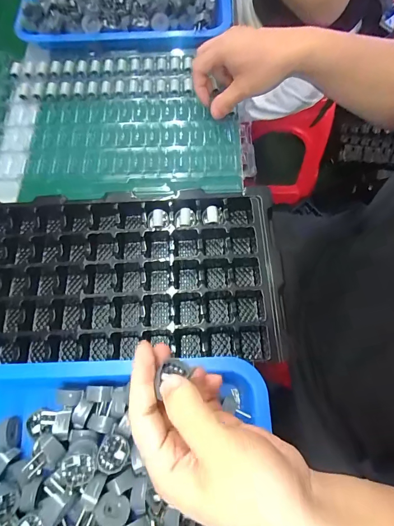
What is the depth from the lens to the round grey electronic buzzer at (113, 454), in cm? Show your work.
Opposite edges: (113, 433), (113, 474)
True size across the line of sight ≈ 3.7 cm
Size in pixels = 474 − 433 = 41 px
Focal length ≈ 310 px
Depth = focal length × true size ÷ size in pixels = 310 × 3.7 ÷ 41 = 28.0 cm
